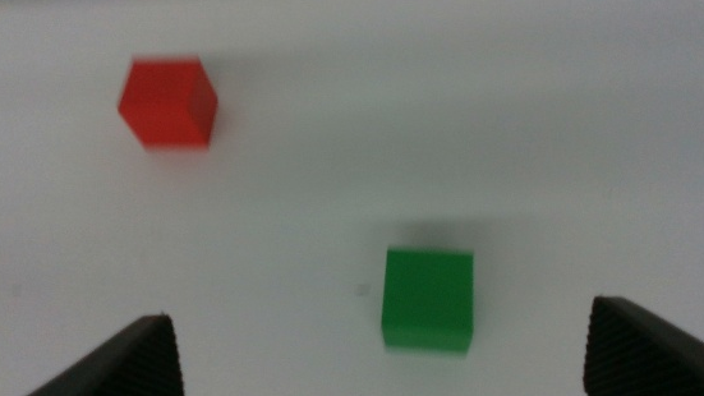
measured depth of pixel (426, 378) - 33.7 cm
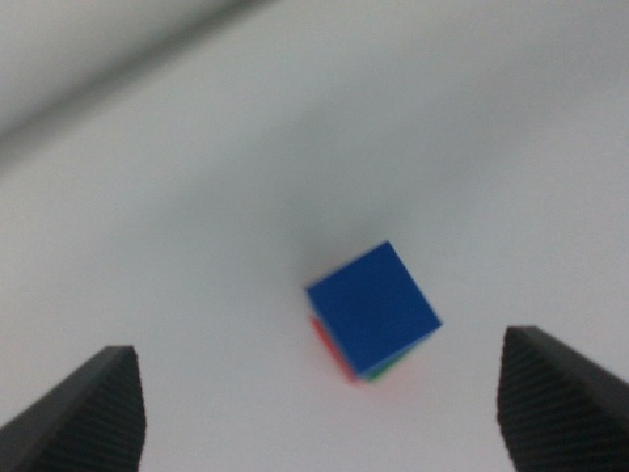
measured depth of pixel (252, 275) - 47.0 cm
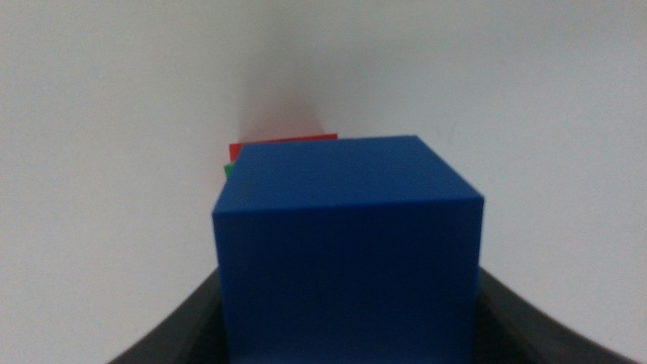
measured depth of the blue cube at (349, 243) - 10.1 cm
